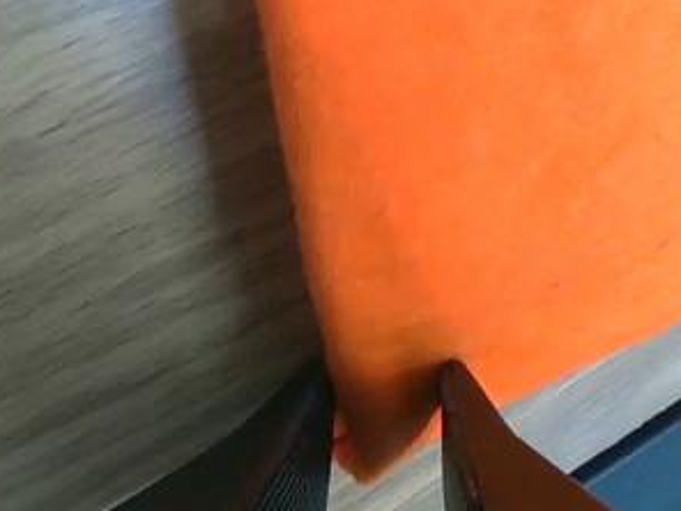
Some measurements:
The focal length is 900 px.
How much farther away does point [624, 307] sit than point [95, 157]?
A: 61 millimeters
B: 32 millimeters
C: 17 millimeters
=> A
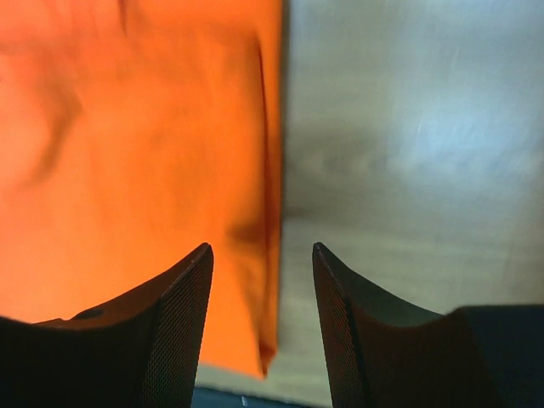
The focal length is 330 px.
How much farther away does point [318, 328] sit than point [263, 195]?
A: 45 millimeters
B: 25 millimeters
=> A
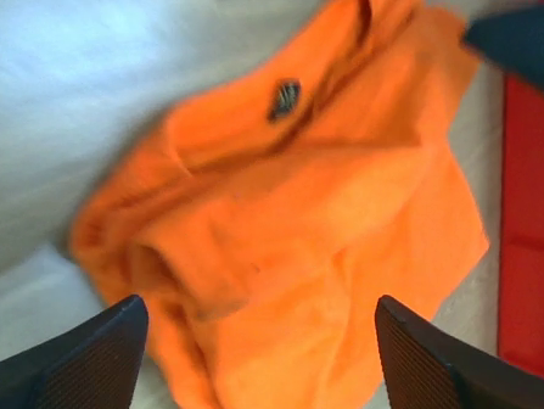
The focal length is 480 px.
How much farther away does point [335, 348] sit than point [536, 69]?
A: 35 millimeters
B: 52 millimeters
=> B
